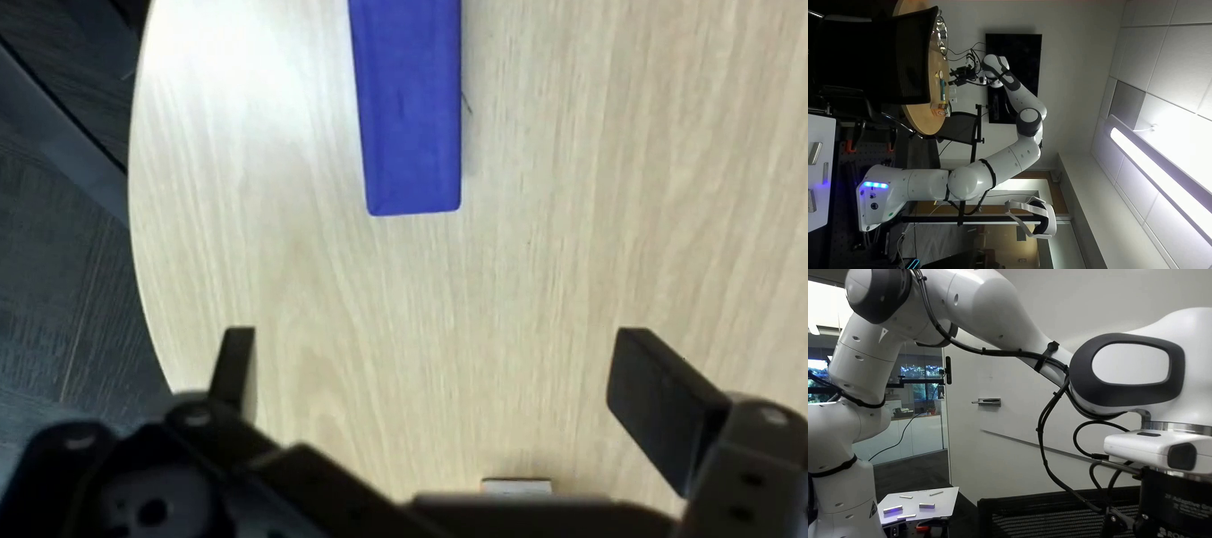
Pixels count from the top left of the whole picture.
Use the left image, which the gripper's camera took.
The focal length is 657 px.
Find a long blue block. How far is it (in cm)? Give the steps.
Pixel: (407, 90)
Endpoints: (355, 86), (460, 85)
Size in pixels = √((460 − 355)² + (86 − 85)²) = 105 px
Actual size ≈ 5.1 cm
Distance = focal length × actual size / size in pixels = 657 × 5.1 / 105 = 31.9 cm
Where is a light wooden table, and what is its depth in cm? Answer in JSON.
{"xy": [535, 268], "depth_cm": 39.6}
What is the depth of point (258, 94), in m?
0.351
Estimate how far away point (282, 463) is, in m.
0.094
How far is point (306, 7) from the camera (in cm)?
32.6
